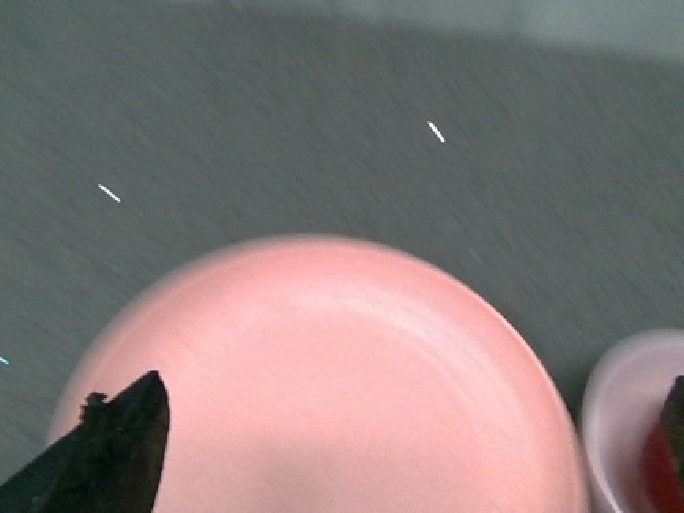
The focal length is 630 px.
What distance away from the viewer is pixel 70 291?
1.056 ft

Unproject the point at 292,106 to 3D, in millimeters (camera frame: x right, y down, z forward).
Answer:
(-34, -104, 441)

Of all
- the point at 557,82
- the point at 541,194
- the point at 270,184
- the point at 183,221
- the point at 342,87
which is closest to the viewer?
the point at 183,221

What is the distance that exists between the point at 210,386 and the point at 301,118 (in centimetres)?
21.2

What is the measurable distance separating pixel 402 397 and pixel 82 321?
16.2 cm

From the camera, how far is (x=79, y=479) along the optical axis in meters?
0.074

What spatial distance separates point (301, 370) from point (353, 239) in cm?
9.8

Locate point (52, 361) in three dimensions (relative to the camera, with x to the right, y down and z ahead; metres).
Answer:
(-0.136, 0.049, 0.295)

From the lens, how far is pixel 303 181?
39.8 cm

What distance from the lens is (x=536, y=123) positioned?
0.477m

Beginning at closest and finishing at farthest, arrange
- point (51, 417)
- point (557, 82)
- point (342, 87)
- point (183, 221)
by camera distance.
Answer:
point (51, 417) → point (183, 221) → point (342, 87) → point (557, 82)

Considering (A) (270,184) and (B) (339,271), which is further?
(A) (270,184)

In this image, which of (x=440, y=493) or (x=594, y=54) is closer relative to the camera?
(x=440, y=493)

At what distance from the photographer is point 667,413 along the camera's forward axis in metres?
0.099

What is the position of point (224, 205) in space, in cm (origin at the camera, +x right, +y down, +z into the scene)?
(-6.9, -3.0, 37.5)

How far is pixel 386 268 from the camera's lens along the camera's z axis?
0.321m

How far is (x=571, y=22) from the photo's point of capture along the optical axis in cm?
49.3

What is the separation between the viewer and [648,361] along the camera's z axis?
1.032 ft

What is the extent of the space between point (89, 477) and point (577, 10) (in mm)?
508

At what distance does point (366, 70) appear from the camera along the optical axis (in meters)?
0.479

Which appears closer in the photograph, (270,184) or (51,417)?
(51,417)

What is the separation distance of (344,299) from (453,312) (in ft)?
0.180

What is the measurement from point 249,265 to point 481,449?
14.1 centimetres
